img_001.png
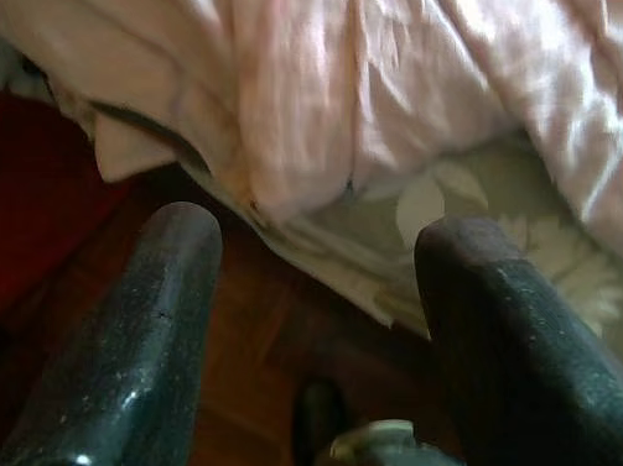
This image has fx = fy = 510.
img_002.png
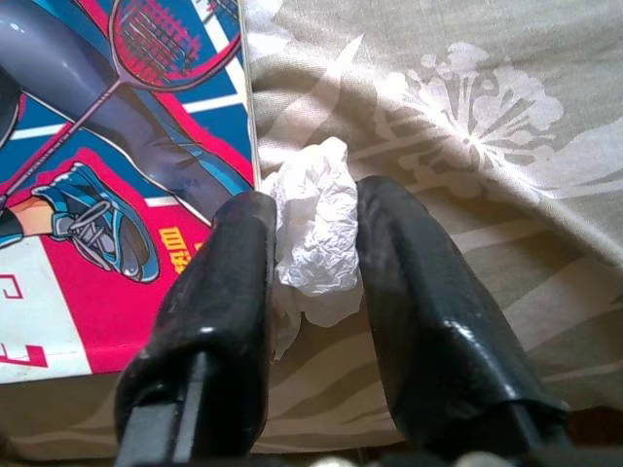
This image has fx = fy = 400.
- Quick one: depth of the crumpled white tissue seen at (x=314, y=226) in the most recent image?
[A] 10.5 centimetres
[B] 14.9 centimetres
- [A]
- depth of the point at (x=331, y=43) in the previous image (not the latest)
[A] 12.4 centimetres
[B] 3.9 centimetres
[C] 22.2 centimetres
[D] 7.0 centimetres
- [C]
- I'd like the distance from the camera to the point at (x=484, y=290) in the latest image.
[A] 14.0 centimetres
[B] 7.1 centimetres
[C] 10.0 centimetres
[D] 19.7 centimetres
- [B]
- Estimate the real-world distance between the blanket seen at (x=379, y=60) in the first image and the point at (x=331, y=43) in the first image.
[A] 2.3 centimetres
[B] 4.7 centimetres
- [A]
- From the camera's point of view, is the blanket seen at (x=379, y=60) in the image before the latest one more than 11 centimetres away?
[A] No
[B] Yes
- [B]
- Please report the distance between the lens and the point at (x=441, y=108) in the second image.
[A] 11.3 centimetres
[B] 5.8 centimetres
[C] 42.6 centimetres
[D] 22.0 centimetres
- [A]
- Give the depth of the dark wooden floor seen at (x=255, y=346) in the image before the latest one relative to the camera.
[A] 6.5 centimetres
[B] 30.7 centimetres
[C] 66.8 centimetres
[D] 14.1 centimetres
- [C]
